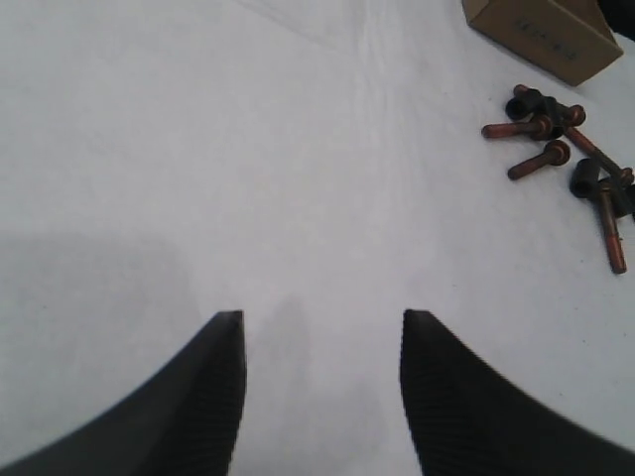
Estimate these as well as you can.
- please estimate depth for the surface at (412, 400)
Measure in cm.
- ~11 centimetres.
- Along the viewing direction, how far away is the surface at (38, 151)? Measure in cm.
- ~19 centimetres.
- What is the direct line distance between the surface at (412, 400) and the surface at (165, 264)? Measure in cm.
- ~12 centimetres.
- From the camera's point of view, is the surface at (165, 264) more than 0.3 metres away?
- No.
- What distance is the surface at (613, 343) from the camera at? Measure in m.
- ~0.34 metres.
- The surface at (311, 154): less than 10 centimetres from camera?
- No.
